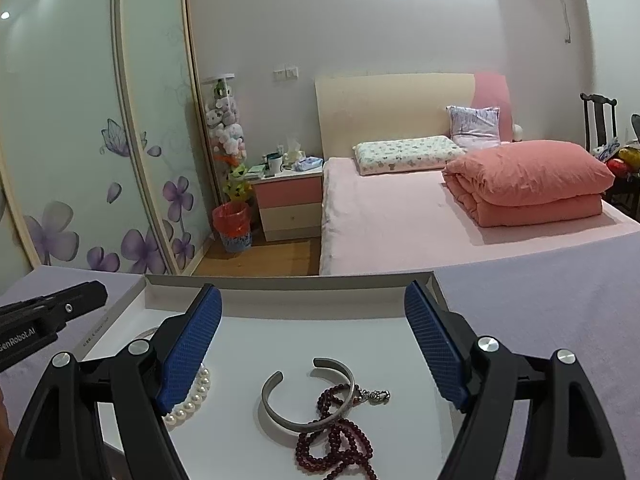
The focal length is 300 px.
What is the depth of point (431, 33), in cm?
172.8
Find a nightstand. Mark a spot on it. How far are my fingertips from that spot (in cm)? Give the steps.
Where the fingertips would meet: at (316, 290), depth ≈ 12.9 cm
Nightstand: at (289, 198), depth ≈ 188.8 cm
Ahead = object depth - fingertip depth = 188.8 - 12.9 = 175.9 cm
Right of the fingertips ≈ -16.0 cm
Down from the fingertips ≈ -9.8 cm
Distance = √(ahead² + right² + down²) = √(175.9² + (-16.0)² + (-9.8)²) = 176.9 cm
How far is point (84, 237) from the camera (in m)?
0.930
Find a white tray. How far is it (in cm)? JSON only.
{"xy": [280, 324], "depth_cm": 26.5}
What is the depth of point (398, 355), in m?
0.211
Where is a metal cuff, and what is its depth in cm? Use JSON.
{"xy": [323, 363], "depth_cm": 20.7}
